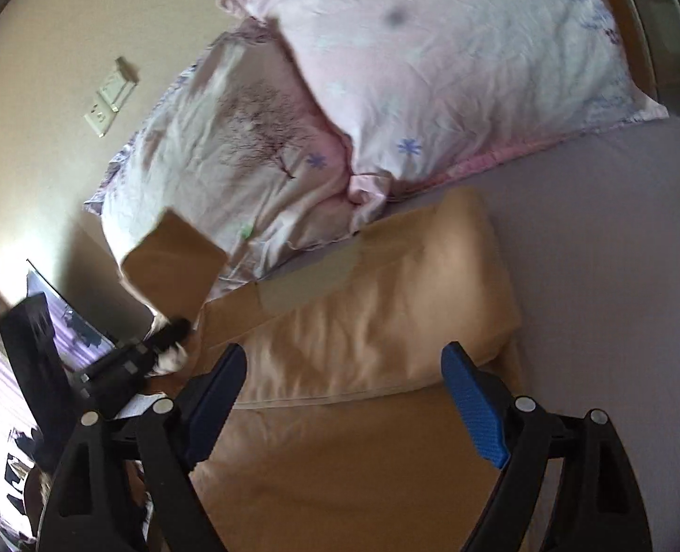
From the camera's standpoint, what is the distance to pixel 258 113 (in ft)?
0.955

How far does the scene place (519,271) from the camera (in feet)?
0.656

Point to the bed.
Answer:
(628,257)

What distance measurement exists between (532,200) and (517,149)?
3.30 inches

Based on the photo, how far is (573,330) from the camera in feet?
0.471

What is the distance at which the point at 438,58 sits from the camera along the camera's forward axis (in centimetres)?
19.9

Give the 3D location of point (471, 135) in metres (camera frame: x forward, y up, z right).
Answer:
(0.254, 0.147, 0.136)

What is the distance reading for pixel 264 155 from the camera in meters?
0.316

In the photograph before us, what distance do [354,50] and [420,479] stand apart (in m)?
0.359

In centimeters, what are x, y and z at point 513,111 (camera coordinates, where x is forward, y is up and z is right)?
(22.1, 16.8, 17.6)

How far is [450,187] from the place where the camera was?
1.020 feet

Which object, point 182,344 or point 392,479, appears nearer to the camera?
point 392,479

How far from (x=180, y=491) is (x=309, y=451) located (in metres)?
0.180

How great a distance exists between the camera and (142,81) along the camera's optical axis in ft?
1.064

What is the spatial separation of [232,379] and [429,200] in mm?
293

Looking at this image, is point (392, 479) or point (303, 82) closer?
point (392, 479)

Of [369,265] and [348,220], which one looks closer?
[369,265]

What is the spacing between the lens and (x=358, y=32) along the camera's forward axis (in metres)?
0.207
